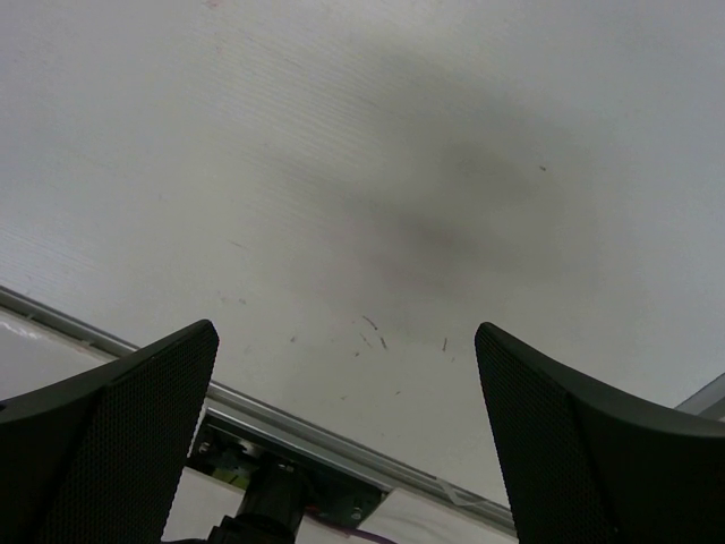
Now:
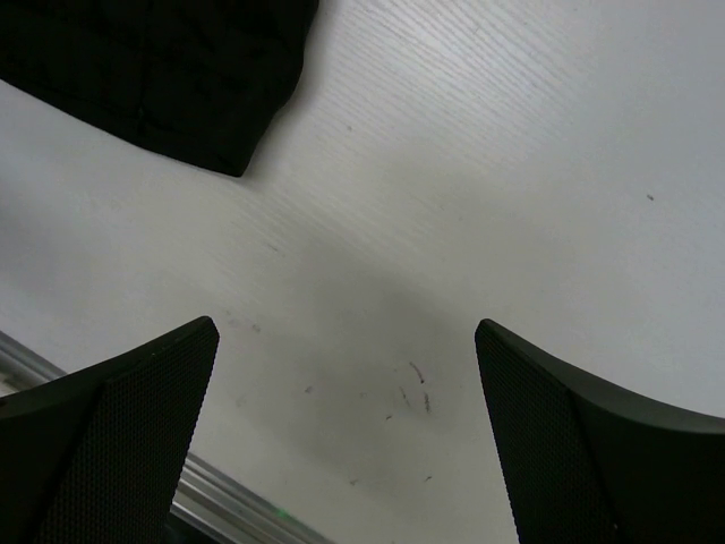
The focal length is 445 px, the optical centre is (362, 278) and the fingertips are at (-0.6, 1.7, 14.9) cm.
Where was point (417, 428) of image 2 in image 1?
[380, 360]
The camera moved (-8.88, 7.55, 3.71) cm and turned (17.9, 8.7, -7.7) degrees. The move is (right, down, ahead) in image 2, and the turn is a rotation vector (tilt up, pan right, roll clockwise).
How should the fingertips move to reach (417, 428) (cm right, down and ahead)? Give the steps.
Same point in image 1: (380, 360)
Lens distortion: small
Corrected for the turn = (380, 360) rotated by (-17.9, -8.7, 7.7) degrees = (287, 516)
Disparity in x = 287 - 417 = -130 px
Pixels from centre = 287 - 362 = -75 px
Depth = (focal length × move right - pixels from centre × move ahead) / disparity = (445 × (-8.88) - (-75) × 3.71) / (-130) = (-3951.6 - (-278.25)) / (-130) = -3673.35 / (-130) = 28.3 cm
Right of the camera = (x - centre x) × depth / focal length = (417 - 362) × 28.3 / 445 = 3.5 cm
Down from the camera = (y - centre y) × depth / focal length = (428 - 278) × 28.3 / 445 = 9.5 cm
From the fingertips = (right, down, depth) - fingertips = (3.5, 9.5, 28.3) - (-0.6, 1.7, 14.9) = (4.1, 7.8, 13.4) cm
If I closed now, would that point be between the fingertips? no
